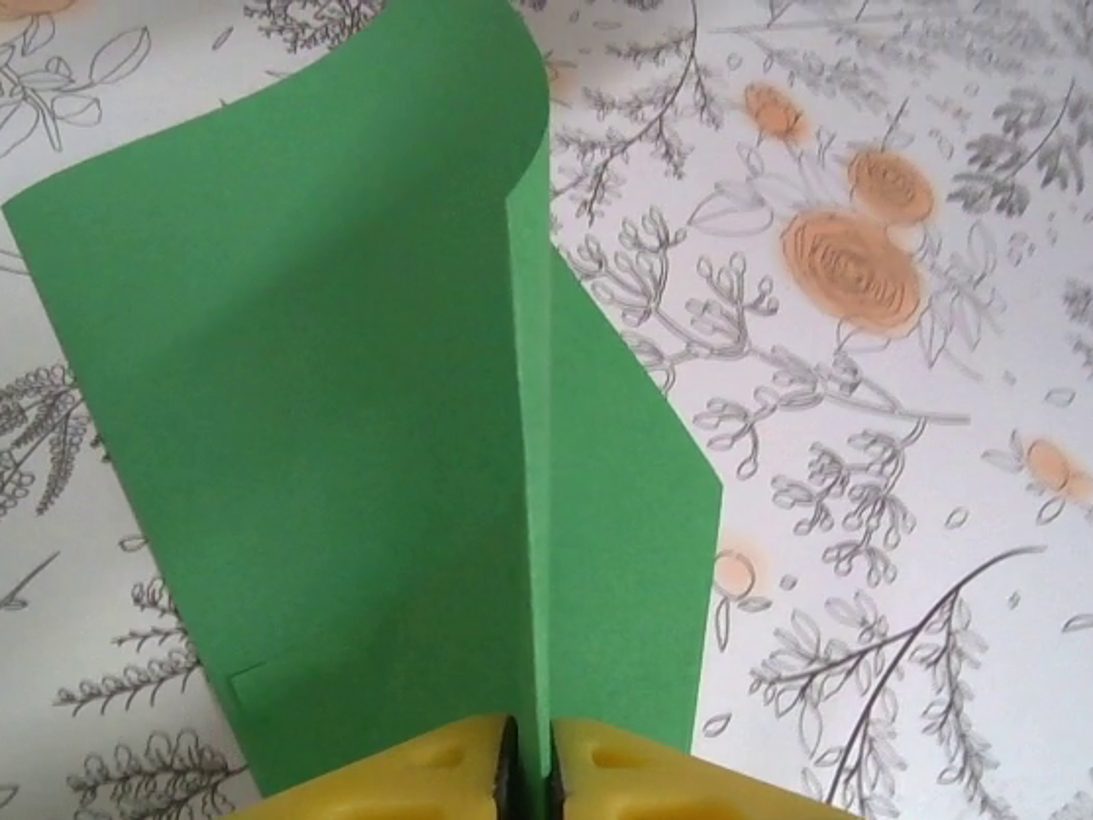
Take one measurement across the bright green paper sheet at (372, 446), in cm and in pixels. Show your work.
Real size ≈ 9.7 cm
Endpoints: (152, 543), (619, 339)
Size in pixels = √((619 − 152)² + (543 − 339)²) = 510 px
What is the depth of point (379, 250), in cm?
14.8
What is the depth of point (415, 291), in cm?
14.5
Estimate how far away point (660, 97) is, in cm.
20.3
